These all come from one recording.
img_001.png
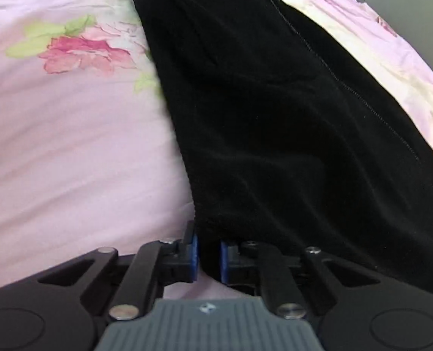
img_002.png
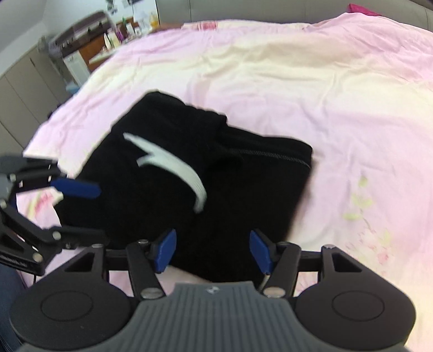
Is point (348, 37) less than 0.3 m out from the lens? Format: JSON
{"answer": false}

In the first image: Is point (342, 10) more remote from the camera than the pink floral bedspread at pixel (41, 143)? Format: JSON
{"answer": true}

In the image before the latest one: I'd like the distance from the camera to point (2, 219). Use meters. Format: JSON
{"answer_m": 0.124}

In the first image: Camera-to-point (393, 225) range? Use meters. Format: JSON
{"answer_m": 0.168}

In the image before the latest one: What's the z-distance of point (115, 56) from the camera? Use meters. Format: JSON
{"answer_m": 0.226}

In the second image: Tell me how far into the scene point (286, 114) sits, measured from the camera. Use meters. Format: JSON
{"answer_m": 0.365}

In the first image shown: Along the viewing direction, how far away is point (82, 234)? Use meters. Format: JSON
{"answer_m": 0.138}

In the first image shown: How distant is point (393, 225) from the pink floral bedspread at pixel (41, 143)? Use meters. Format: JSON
{"answer_m": 0.246}

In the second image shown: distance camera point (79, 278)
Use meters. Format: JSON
{"answer_m": 0.054}

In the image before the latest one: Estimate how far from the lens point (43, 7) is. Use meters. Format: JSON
{"answer_m": 0.238}

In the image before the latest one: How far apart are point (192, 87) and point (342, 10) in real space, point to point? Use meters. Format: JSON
{"answer_m": 0.709}

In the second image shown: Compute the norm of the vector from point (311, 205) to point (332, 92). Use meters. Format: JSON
{"answer_m": 0.279}

